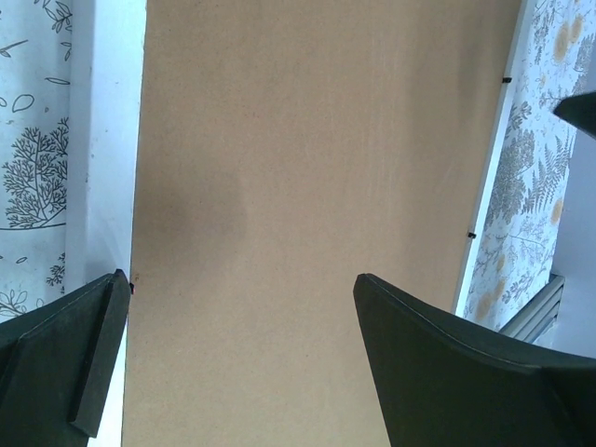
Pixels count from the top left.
Operator: Left/right offset of the brown backing board near 318,101 with respect to the end effector? Tell me briefly.
Robot: It comes to 3.9 centimetres to the right.
Operator: How far in the gripper's pointing direction does the brown backing board near 318,101 lie beyond the fingertips? Tell me briefly.
Robot: Something like 9.5 centimetres.
